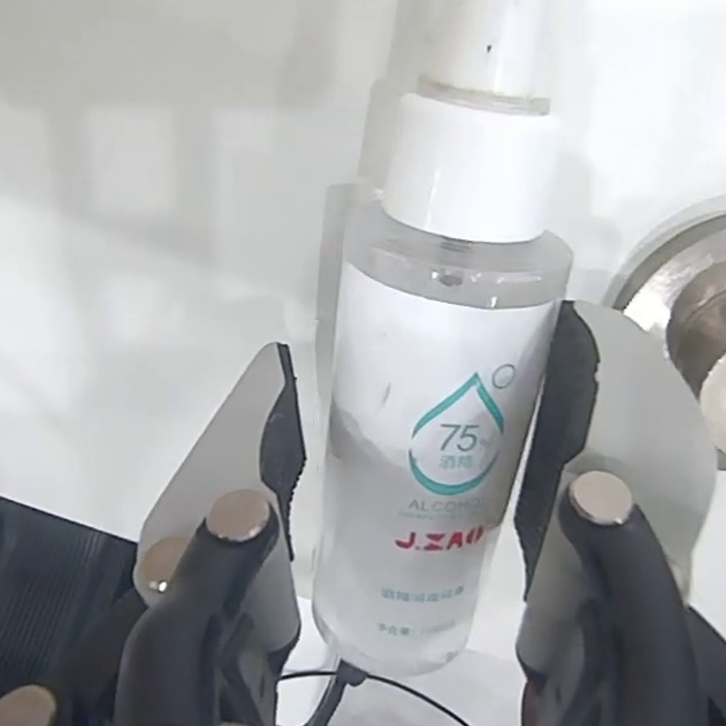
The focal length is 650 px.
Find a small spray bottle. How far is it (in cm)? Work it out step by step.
Pixel: (456, 278)
Endpoints: (346, 250), (557, 305)
Size in pixels = √((557 - 346)² + (305 - 250)²) = 218 px
True size ≈ 3.4 cm
Depth = focal length · true size / size in pixels = 650 · 3.4 / 218 = 10.1 cm
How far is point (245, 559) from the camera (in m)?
0.081
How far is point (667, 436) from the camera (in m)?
0.095
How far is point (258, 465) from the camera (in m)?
0.097
